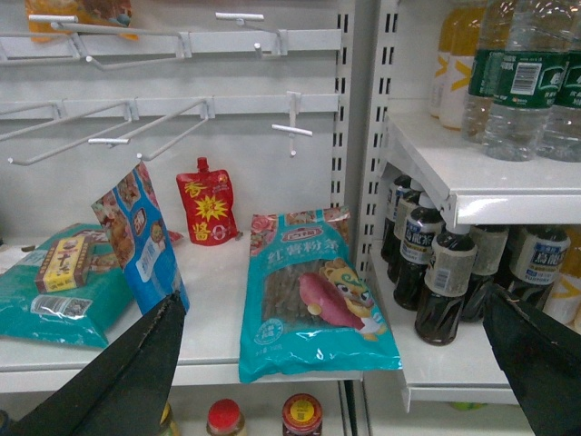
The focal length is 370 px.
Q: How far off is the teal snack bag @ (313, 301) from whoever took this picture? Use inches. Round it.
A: Looks like 20 in.
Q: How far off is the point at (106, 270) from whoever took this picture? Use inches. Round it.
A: Looks like 22 in.
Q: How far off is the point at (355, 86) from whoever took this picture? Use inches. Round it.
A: Looks like 26 in.
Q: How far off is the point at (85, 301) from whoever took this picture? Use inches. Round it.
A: Looks like 20 in.
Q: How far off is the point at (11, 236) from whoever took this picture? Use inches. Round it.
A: Looks like 30 in.
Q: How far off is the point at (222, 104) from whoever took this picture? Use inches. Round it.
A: Looks like 24 in.
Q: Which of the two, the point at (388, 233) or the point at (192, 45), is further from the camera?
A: The more distant is the point at (388, 233).
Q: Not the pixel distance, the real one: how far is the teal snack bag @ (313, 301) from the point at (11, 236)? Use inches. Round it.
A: ~26 in
